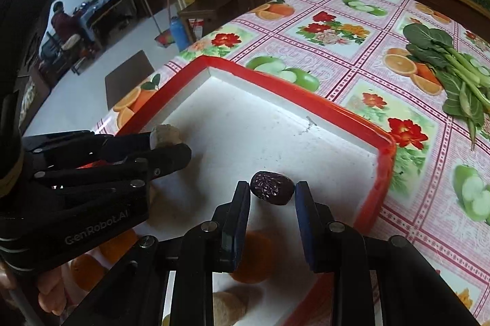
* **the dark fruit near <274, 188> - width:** 17 mm
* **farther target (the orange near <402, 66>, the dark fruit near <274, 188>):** the orange
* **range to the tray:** 179 mm
